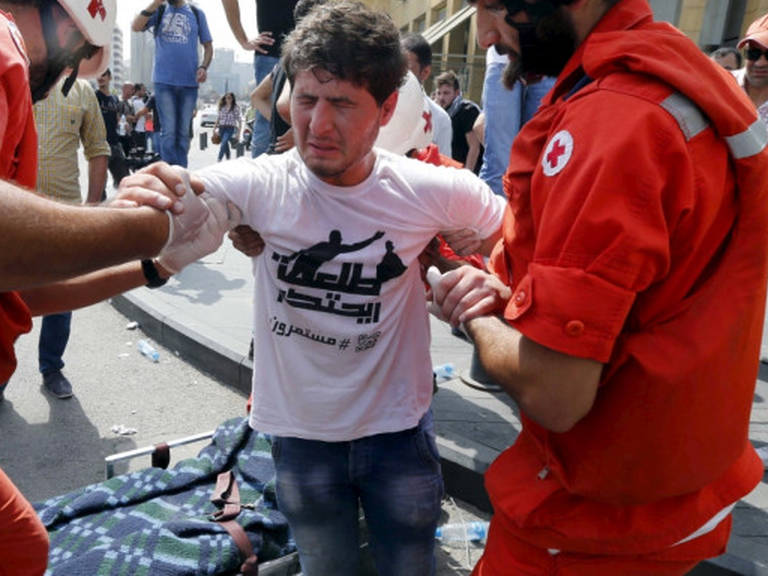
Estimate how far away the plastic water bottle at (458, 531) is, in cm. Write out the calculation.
Edge pixels: (435, 531), (487, 531)
Actual size ≈ 24.6 cm
Size in pixels = 487 − 435 = 52 px
Focal length ≈ 620 px
Depth = focal length × actual size ÷ size in pixels = 620 × 24.6 ÷ 52 = 293.3 cm
